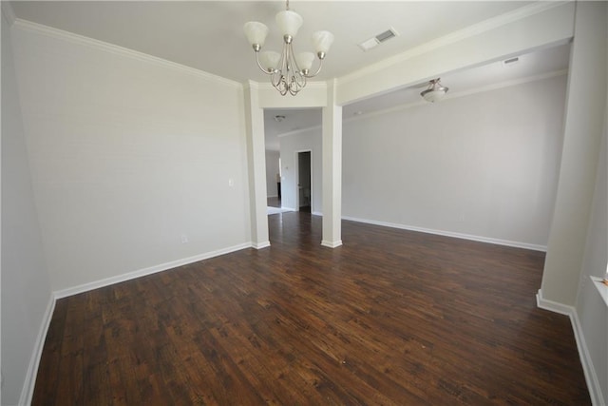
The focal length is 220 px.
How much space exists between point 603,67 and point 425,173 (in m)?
3.08

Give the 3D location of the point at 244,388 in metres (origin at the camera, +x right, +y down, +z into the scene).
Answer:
(-0.37, 1.15, 1.37)

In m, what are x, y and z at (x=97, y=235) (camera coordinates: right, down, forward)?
(-2.40, 0.38, 2.55)

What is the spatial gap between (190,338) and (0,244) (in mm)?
1305

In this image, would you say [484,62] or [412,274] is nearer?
[484,62]

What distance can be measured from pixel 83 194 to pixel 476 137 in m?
6.00

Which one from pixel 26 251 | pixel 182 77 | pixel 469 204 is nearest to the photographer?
pixel 26 251

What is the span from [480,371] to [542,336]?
798mm

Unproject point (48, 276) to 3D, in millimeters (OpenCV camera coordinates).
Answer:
(-2651, 760, 2285)

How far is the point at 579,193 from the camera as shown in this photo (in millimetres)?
1863

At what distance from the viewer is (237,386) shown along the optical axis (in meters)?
1.38

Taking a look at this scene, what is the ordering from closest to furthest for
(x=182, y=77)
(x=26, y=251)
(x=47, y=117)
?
1. (x=26, y=251)
2. (x=47, y=117)
3. (x=182, y=77)

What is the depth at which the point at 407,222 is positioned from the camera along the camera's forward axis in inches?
203

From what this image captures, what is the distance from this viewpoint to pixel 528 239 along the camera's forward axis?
3723 mm

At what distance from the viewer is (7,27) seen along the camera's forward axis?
6.32 feet

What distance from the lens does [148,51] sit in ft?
8.80

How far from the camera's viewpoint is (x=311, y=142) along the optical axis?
700 cm

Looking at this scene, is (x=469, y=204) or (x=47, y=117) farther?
(x=469, y=204)

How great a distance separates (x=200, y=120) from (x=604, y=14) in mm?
4181

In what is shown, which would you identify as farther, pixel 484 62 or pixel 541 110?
pixel 541 110

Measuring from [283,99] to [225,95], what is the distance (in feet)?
3.05

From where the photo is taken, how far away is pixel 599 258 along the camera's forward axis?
5.08 ft

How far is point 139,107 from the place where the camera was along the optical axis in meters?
2.76
